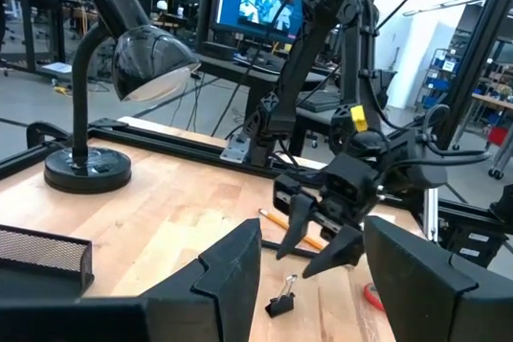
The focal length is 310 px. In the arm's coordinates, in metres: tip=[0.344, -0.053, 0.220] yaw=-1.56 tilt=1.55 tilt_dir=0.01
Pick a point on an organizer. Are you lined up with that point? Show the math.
Organizer: at (32, 263)
Going straight down, the gripper lands: below the picture
Error right in the picture ≈ -0.235 m
Error up in the picture ≈ 0.177 m
Picture right, in the arm's axes = (cos(yaw), sin(yaw)) = (cos(-1.56), sin(-1.56)) = (0.011, -1.000)
Picture up, in the arm's axes = (-sin(yaw), cos(yaw)) = (1.000, 0.011)
Move = error right × picture right + error up × picture up = -0.235 × (0.011, -1.000) + 0.177 × (1.000, 0.011) = (0.174, 0.237) m
New position = tip + move = (0.344, -0.053) + (0.174, 0.237) = (0.518, 0.184) m
Distance to move = √(0.174² + 0.237²) = 0.294 m
Lined up (within 0.02 m)? 0.294 ≥ 0.02, so no
